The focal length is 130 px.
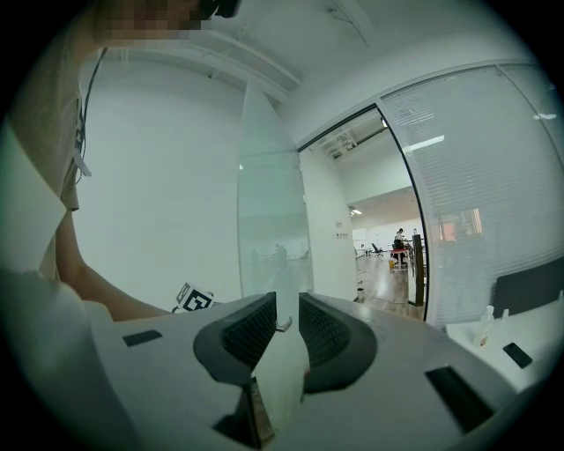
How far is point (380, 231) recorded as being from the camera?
3739mm

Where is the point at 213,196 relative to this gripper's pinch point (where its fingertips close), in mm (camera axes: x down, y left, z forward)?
(-262, 485, 735)

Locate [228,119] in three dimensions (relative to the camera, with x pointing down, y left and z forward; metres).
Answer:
(-1.040, 0.543, 1.019)

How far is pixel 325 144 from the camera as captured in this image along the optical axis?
220.1 centimetres

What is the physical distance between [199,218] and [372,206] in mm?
3988

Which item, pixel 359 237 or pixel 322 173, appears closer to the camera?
pixel 322 173

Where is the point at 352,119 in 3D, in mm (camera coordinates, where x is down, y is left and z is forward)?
(-869, -539, 831)

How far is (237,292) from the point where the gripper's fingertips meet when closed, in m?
0.903

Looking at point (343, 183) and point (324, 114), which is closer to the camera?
point (324, 114)

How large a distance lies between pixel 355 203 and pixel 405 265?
3243mm

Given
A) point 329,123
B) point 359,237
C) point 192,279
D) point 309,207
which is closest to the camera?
point 192,279

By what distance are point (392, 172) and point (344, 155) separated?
107.0 centimetres

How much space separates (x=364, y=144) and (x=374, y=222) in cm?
212.7

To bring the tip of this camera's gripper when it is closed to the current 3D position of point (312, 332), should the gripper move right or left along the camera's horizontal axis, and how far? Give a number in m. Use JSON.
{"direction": "right", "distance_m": 0.026}

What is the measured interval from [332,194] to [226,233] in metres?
1.932

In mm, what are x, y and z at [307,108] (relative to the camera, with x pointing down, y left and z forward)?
(-1256, -243, 1126)

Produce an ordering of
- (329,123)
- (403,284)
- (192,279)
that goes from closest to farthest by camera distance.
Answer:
(192,279) < (329,123) < (403,284)

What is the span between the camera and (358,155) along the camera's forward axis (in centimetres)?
232.3

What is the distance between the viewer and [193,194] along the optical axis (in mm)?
754

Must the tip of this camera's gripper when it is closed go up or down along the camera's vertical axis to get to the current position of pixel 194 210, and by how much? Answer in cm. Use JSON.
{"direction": "up", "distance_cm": 16.1}

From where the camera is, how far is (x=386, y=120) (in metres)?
0.632

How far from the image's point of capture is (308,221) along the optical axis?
62.46 inches

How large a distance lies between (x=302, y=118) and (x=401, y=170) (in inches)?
75.81

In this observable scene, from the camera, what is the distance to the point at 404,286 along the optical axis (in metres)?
2.344

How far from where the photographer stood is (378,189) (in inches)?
82.36

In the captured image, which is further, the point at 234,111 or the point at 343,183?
the point at 343,183

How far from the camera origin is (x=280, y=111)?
1469 millimetres
